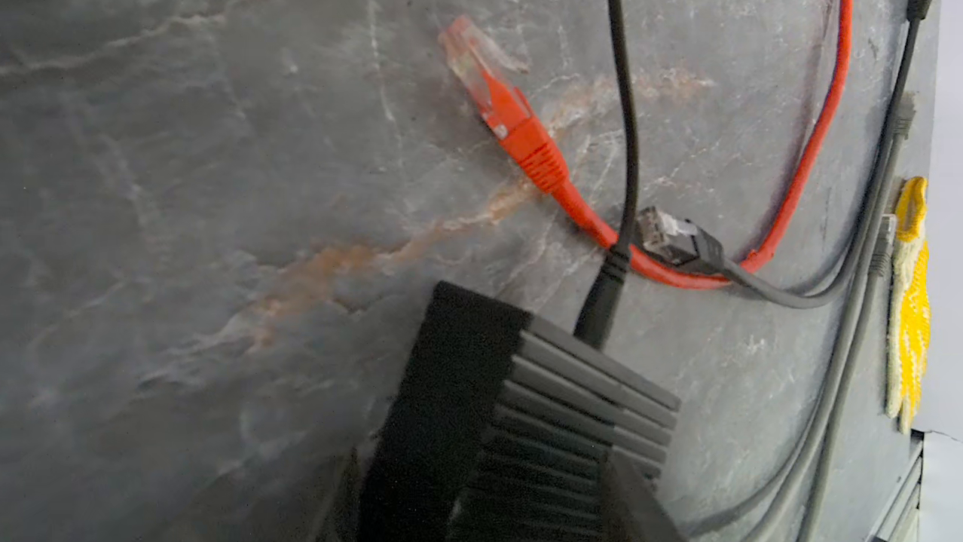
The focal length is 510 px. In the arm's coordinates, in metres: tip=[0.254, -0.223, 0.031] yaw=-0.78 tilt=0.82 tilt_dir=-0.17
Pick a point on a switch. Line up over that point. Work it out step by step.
Switch: pixel (556, 418)
Where the gripper would land: (462, 492)
Error right in the picture ≈ 0.014 m
Error up in the picture ≈ 0.013 m
Picture right, in the arm's axes = (cos(yaw), sin(yaw)) = (cos(-0.78), sin(-0.78)) = (0.711, -0.703)
Picture up, in the arm's axes = (-sin(yaw), cos(yaw)) = (0.703, 0.711)
Move = error right × picture right + error up × picture up = 0.014 × (0.711, -0.703) + 0.013 × (0.703, 0.711) = (0.019, -0.001) m
Target = tip + move = (0.254, -0.223) + (0.019, -0.001) = (0.273, -0.224) m
Distance to move = √(0.019² + (-0.001)²) = 0.019 m
Lined up before moving (within 0.02 m)? 0.019 < 0.02, so yes
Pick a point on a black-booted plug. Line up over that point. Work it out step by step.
Black-booted plug: pixel (673, 237)
Where the gripper would land: (462, 492)
Error right in the picture ≈ 0.091 m
Error up in the picture ≈ 0.038 m
Picture right, in the arm's axes = (cos(yaw), sin(yaw)) = (cos(-0.78), sin(-0.78)) = (0.711, -0.703)
Picture up, in the arm's axes = (-sin(yaw), cos(yaw)) = (0.703, 0.711)
Move = error right × picture right + error up × picture up = 0.091 × (0.711, -0.703) + 0.038 × (0.703, 0.711) = (0.091, -0.037) m
Target = tip + move = (0.254, -0.223) + (0.091, -0.037) = (0.345, -0.260) m
Distance to move = √(0.091² + (-0.037)²) = 0.098 m
Lined up before moving (within 0.02 m)? 0.098 ≥ 0.02, so no
